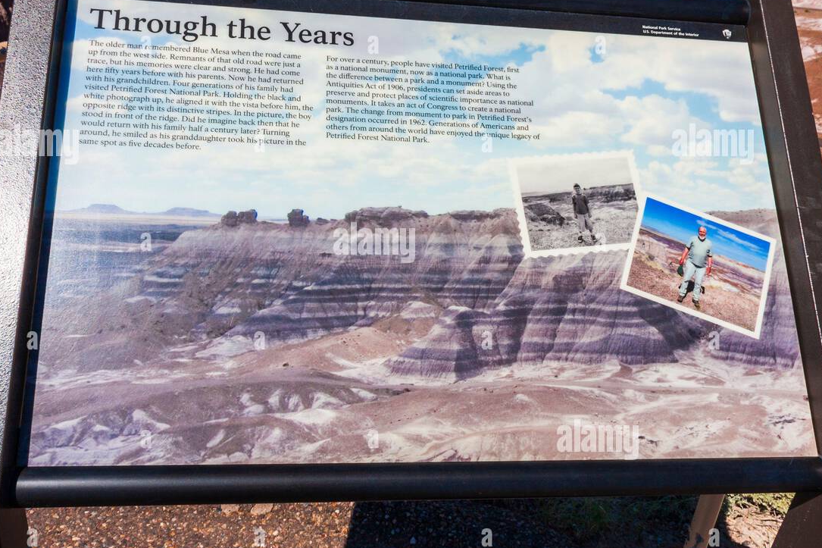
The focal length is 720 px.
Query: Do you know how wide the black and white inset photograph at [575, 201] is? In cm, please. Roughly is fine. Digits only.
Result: 15
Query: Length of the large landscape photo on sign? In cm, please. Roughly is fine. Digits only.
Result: 86
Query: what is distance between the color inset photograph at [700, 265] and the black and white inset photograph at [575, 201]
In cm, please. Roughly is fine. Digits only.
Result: 18
